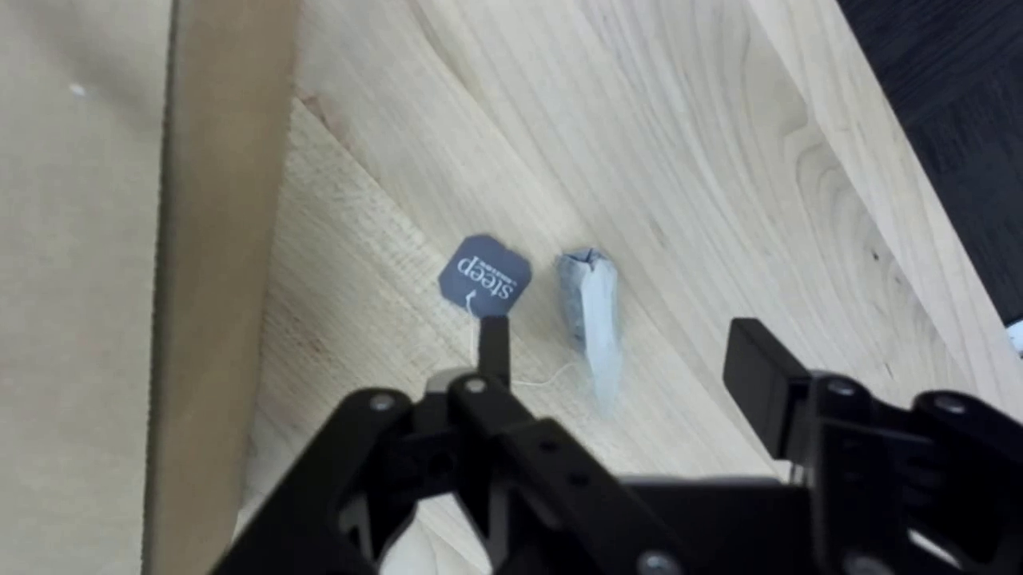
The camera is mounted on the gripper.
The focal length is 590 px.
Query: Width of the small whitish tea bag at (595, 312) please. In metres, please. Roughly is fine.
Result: 0.02 metres.
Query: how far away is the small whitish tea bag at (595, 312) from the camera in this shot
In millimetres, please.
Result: 211 millimetres.
